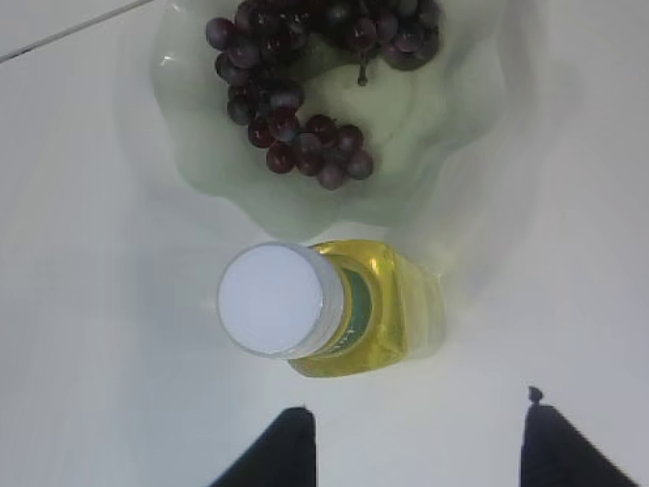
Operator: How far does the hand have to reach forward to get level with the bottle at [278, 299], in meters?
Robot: about 0.099 meters
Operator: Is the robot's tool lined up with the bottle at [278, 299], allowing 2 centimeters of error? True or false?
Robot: false
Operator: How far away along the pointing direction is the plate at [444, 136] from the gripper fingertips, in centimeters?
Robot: about 30.4 centimeters
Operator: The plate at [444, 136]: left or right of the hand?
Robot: right
